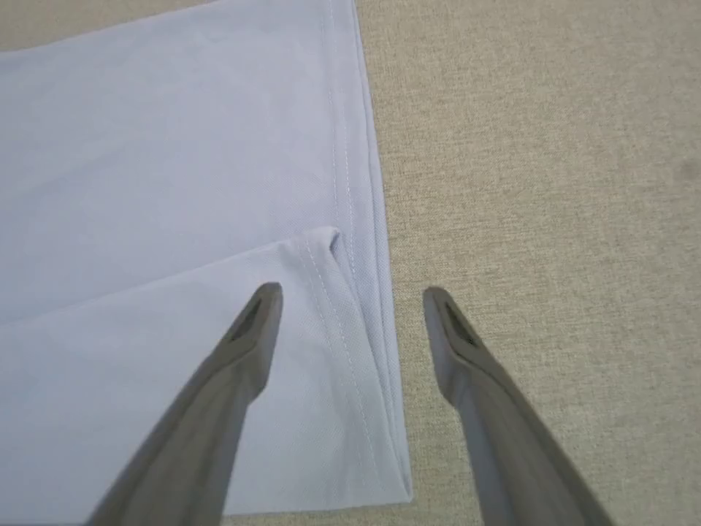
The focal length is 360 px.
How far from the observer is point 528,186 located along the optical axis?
0.553ft

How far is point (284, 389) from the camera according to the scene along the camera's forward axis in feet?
0.51

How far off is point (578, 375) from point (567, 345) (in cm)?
1.3

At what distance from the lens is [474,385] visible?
0.07 meters

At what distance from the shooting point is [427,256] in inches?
6.45

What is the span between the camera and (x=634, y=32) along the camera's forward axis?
0.633 ft

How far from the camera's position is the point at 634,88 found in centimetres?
18.1

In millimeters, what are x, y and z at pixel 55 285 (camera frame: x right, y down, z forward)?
(-153, 12, 180)

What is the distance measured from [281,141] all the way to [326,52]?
0.206 feet

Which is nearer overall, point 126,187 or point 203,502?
point 203,502

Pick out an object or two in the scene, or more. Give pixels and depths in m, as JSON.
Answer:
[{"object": "garment", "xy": [90, 183], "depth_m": 0.194}]

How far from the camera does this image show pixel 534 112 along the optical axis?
0.18 metres

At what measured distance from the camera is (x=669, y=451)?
138 millimetres

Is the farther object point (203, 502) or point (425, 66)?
point (425, 66)

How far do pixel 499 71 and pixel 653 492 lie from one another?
7.81 inches

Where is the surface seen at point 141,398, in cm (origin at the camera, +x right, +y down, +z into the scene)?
(-9.7, 6.3, 16.3)

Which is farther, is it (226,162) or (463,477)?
(226,162)
